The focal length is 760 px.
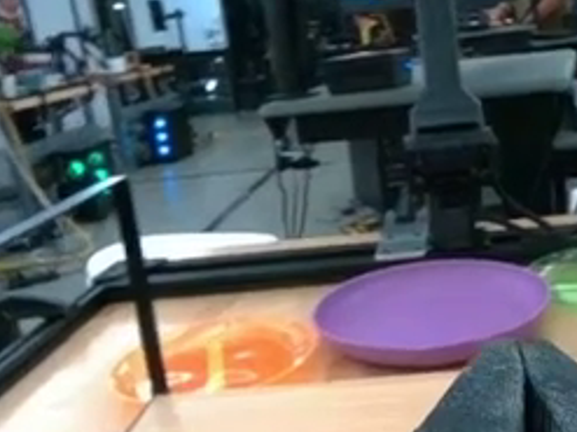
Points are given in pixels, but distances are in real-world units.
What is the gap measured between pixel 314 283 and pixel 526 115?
458 millimetres

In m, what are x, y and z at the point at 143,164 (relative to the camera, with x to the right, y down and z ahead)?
(-0.920, -0.333, 5.356)

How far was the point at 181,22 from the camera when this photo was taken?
4.882 m

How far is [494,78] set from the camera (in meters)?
1.117

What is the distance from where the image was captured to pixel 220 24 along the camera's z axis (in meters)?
4.861

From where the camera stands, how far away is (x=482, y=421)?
7.6cm

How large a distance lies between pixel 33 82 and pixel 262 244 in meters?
4.093

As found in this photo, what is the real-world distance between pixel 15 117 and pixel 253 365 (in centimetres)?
452.7

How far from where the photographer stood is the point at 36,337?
71.0 centimetres

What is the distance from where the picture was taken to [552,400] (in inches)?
3.14

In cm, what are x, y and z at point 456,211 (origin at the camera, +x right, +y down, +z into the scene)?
(17.0, -0.5, 75.3)

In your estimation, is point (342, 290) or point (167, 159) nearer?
point (342, 290)

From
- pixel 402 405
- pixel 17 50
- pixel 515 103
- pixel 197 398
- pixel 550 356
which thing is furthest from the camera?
pixel 17 50

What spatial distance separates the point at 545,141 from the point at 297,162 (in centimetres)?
39.9

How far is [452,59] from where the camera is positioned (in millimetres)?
723

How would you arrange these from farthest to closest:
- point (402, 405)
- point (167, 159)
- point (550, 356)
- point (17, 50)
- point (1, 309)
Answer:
point (167, 159)
point (17, 50)
point (1, 309)
point (402, 405)
point (550, 356)

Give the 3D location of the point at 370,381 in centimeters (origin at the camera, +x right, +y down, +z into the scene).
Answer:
(4.9, 9.9, 44.9)

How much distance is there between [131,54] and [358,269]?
14.475 ft

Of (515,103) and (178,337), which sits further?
(515,103)

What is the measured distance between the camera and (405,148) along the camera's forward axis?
2.431 ft

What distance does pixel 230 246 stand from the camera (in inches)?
37.07

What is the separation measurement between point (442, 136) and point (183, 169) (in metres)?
4.540
